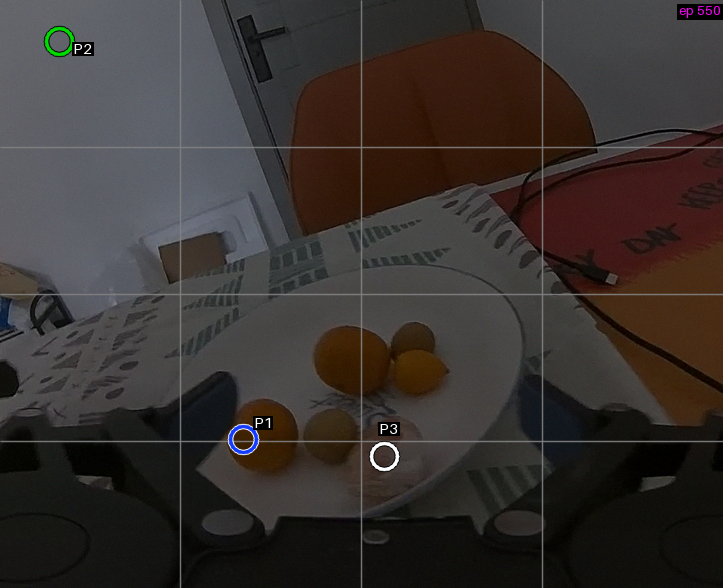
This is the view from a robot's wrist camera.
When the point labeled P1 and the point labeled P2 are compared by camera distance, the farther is the point labeled P2.
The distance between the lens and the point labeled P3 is 7.4 inches.
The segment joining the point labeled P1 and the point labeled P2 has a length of 71.2 inches.
